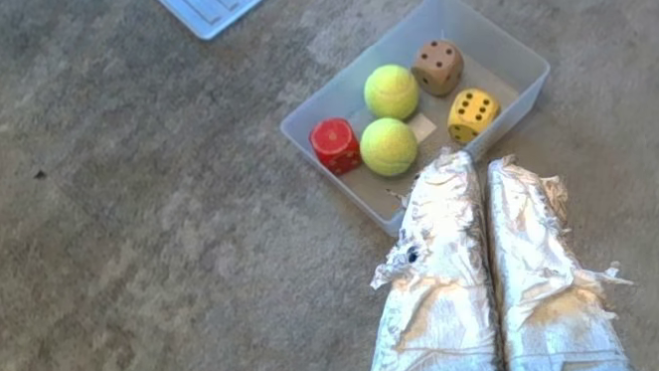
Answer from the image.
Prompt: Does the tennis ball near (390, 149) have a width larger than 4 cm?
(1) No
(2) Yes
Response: 2

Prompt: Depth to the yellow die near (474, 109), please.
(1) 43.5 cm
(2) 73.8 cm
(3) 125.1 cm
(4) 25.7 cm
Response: 2

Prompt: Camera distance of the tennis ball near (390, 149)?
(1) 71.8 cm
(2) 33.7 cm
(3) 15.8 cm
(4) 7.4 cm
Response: 1

